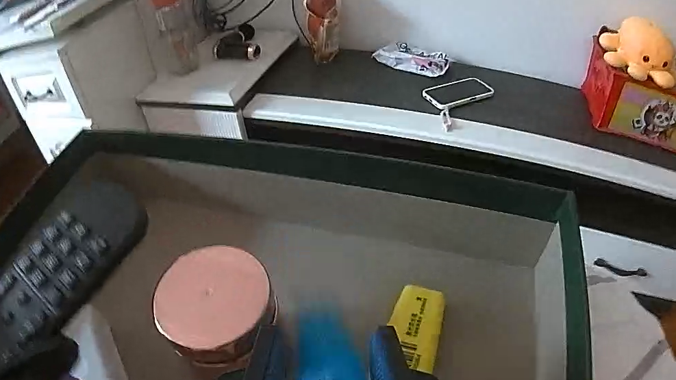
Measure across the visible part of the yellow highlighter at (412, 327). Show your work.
Physical size ≈ 2.3 cm
Edge pixels: (388, 323), (441, 332)
Size in the image = √((441 - 388)² + (332 - 323)²) = 54 px
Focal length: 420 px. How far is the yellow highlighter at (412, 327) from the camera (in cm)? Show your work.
Depth = focal length · physical size / size in the image = 420 · 2.3 / 54 = 17.9 cm
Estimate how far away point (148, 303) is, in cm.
20.3
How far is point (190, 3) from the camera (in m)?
0.938
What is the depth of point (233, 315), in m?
0.138
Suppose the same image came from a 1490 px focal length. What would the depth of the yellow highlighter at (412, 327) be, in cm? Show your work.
Depth = focal length · physical size / size in the image = 1490 · 2.3 / 54 = 63.5 cm
